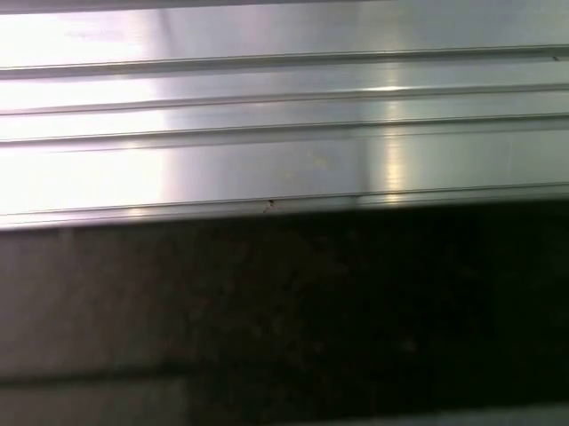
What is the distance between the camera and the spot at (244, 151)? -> 199 millimetres
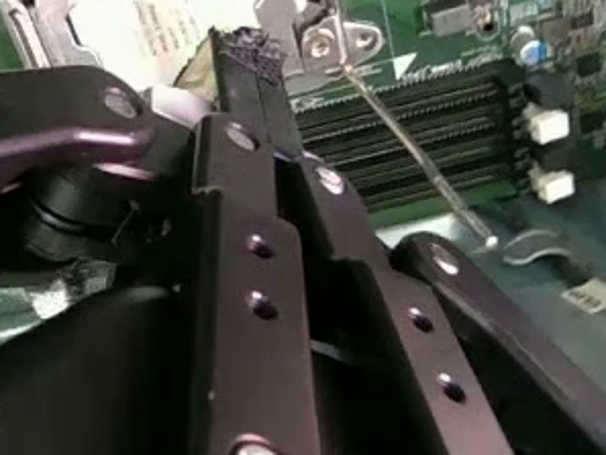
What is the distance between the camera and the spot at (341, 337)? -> 104 millimetres
